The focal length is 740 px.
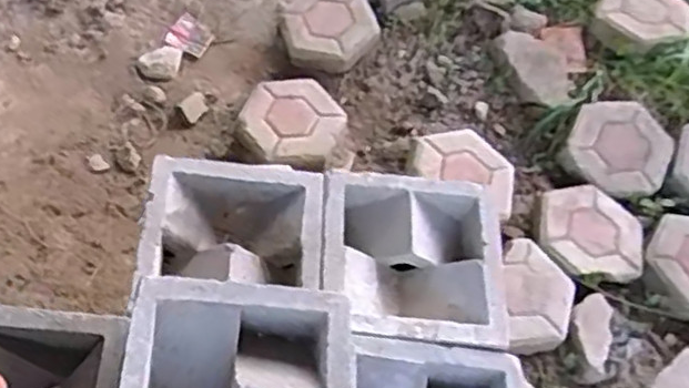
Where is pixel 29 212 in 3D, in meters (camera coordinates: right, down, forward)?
(-0.592, 0.035, 1.331)

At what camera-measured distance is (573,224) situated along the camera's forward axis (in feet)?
4.915

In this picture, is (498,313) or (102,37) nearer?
(498,313)

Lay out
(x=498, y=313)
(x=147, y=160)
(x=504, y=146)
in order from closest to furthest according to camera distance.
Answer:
1. (x=498, y=313)
2. (x=147, y=160)
3. (x=504, y=146)

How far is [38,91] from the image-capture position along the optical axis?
1491mm

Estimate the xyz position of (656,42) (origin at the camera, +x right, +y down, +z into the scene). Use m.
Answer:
(0.676, -0.334, 1.747)

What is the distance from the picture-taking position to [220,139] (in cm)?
149.0

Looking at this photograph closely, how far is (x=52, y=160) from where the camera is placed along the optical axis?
1401mm

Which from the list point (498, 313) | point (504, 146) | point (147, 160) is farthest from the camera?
point (504, 146)

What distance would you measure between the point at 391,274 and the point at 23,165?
85.5 cm

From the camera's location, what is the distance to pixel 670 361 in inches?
57.17

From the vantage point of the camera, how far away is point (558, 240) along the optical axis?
147.8 centimetres

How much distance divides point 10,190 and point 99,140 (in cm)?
20.2

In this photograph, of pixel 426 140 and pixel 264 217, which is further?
pixel 426 140

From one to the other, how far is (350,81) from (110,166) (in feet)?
1.779

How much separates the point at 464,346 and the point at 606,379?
2.290ft

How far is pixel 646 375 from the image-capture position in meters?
1.426

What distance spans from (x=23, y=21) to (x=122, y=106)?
0.303 metres

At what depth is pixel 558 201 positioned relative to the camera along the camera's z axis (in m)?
1.515

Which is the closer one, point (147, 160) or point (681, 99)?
point (147, 160)

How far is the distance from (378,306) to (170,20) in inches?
40.34

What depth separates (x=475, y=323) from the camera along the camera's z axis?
830 millimetres

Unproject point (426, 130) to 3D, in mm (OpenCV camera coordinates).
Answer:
(164, -131, 1568)
